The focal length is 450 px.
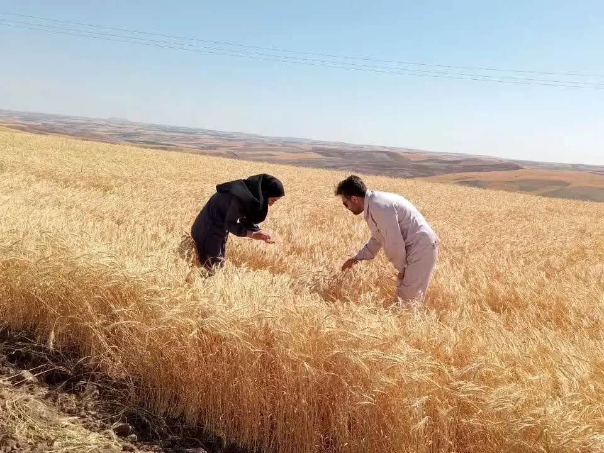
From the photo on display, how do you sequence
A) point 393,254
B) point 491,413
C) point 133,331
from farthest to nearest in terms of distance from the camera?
point 393,254, point 133,331, point 491,413

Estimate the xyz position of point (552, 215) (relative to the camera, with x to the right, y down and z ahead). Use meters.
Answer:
(8.46, -0.37, 14.62)

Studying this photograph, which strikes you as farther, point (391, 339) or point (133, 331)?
point (133, 331)

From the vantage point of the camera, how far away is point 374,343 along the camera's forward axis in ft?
7.43

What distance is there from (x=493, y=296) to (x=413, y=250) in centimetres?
117

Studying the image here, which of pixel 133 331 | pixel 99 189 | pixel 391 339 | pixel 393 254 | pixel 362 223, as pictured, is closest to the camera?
pixel 391 339

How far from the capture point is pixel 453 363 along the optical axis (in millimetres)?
2273

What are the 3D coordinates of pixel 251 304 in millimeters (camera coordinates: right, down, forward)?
(-294, 459, 2713)

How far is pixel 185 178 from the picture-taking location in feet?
56.5

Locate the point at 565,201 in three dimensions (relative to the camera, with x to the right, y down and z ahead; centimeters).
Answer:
(1401, -135, 2293)

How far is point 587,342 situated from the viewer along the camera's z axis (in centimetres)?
287

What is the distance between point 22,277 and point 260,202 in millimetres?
1864

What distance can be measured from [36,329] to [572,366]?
11.1 feet

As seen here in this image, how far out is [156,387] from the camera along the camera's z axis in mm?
2763

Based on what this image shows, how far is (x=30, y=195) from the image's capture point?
7371 mm

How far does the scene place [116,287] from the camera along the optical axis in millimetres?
3153

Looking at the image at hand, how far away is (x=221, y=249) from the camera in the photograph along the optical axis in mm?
4434

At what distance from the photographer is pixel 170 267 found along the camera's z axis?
3508mm

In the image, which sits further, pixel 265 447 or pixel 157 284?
pixel 157 284

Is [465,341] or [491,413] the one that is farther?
[465,341]

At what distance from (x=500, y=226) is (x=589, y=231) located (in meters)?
2.43

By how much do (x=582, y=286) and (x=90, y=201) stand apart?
7.26m

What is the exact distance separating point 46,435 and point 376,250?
2711 mm
